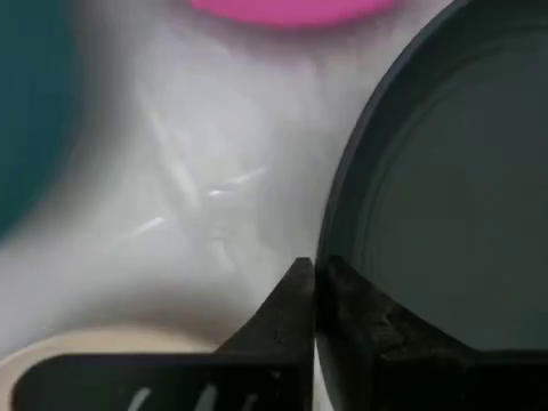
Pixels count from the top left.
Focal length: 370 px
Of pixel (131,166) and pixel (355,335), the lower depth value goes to pixel (355,335).
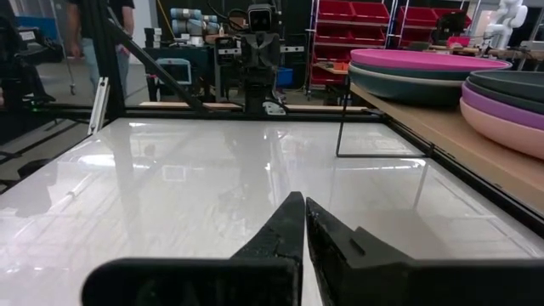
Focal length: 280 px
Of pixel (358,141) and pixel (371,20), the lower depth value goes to pixel (358,141).
